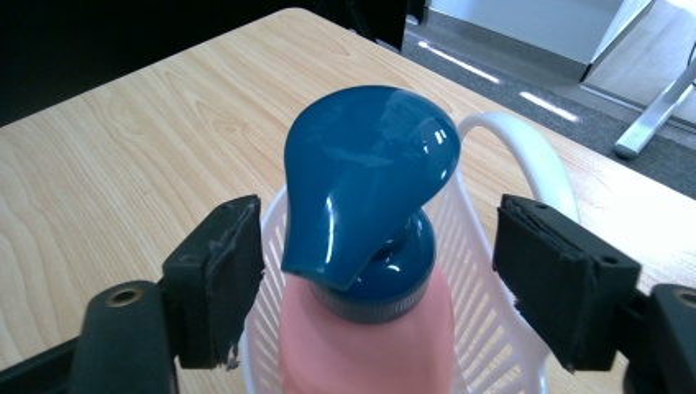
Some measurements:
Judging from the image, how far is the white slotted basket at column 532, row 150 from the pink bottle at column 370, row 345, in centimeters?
The straight-line distance between the white slotted basket at column 532, row 150 and the pink bottle at column 370, row 345 is 7.7 cm.

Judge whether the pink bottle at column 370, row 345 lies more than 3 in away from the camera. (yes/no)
yes

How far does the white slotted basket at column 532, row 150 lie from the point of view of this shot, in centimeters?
Looking through the camera, the white slotted basket at column 532, row 150 is about 10.5 cm away.

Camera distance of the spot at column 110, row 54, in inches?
The spot at column 110, row 54 lies at roughly 41.7 in from the camera.

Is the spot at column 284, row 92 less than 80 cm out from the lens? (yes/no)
yes

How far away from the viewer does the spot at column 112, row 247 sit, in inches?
The spot at column 112, row 247 lies at roughly 10.0 in from the camera.

